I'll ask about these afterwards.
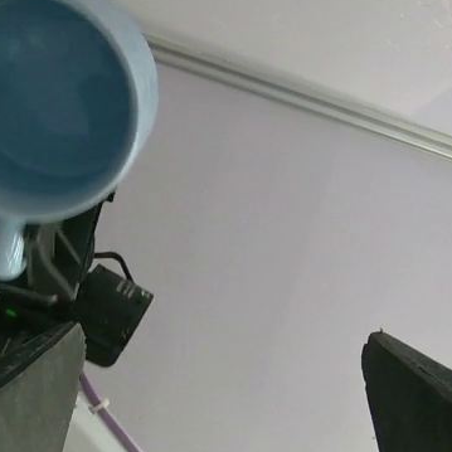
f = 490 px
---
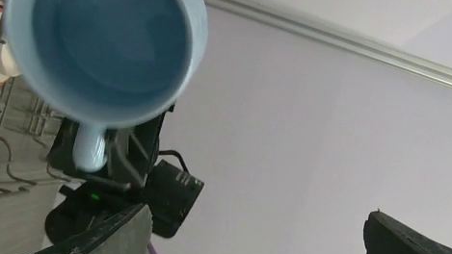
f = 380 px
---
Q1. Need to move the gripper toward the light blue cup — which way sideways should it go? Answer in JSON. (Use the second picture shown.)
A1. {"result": "left"}

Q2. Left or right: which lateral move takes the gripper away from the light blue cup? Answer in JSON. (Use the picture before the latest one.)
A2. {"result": "right"}

